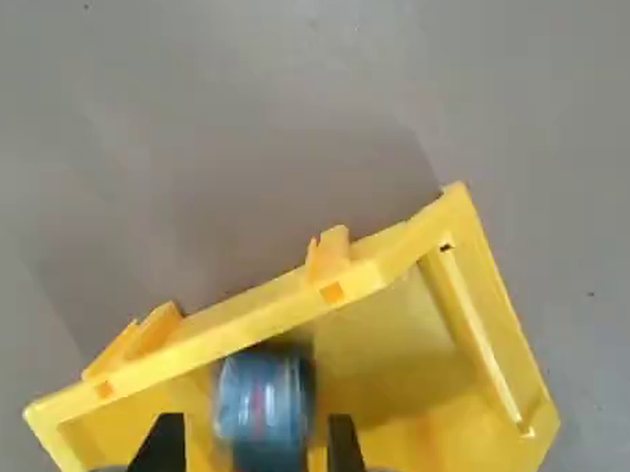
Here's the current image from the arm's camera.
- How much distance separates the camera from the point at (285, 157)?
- Around 24.1 cm.
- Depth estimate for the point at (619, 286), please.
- Around 24.2 cm.
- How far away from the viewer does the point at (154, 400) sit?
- Around 24.6 cm.
